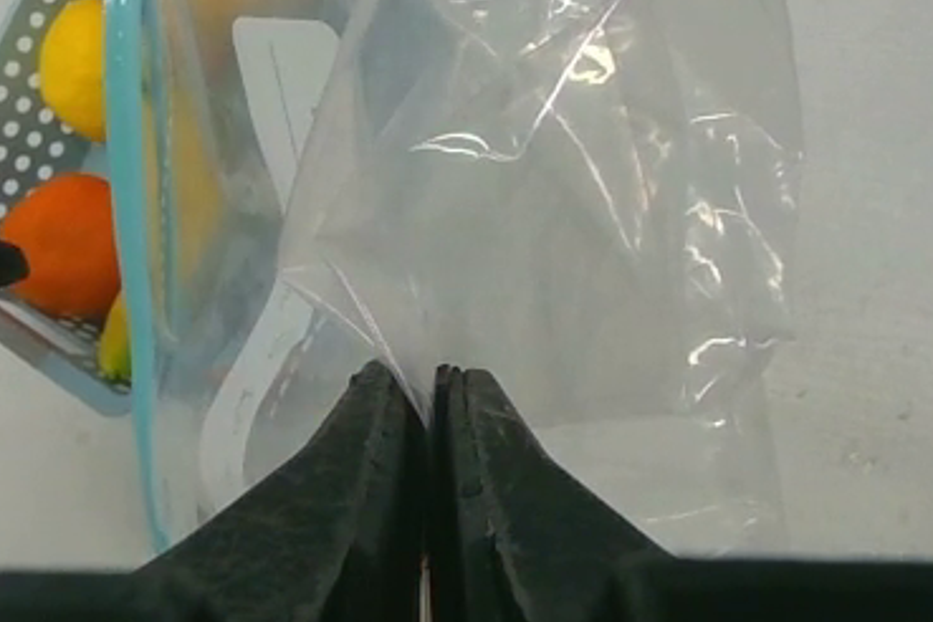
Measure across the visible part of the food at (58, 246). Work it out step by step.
Physical span: about 7.0 cm
Edge pixels: (50, 179), (68, 317)
Span in pixels = sqrt((68 - 50)^2 + (317 - 179)^2) = 139 px
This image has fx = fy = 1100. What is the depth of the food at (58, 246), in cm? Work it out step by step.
Distance from the camera = focal length * physical span / span in pixels = 1100 * 7.0 / 139 = 55.4 cm
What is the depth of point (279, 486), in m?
0.10
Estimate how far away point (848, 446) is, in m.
0.40
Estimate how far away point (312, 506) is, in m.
0.09
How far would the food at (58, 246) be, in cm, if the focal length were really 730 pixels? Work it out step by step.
Distance from the camera = focal length * physical span / span in pixels = 730 * 7.0 / 139 = 36.8 cm
